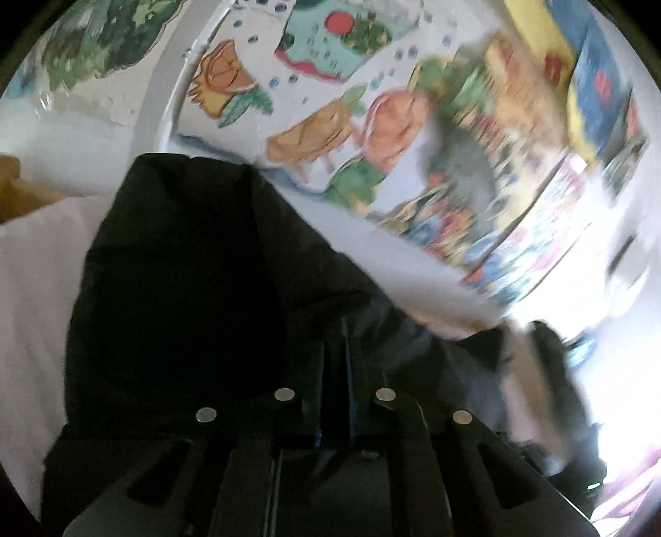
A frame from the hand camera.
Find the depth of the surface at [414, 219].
Around 0.346m
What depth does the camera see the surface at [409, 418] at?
Around 0.063m
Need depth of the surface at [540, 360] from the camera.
Around 0.444m
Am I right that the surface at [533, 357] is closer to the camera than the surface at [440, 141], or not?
No
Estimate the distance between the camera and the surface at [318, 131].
Around 0.230m
